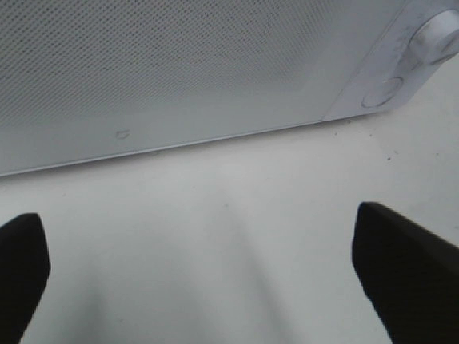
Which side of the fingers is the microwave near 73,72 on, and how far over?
2.5 in left.
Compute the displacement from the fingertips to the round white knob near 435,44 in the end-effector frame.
6.2 in right, 1.9 in up, 6.7 in forward.
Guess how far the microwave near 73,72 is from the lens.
7.8 in.
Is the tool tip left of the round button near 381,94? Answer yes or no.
Yes.
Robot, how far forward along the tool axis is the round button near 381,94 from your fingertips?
8.8 in.
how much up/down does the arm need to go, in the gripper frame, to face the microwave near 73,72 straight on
1.6 in up.
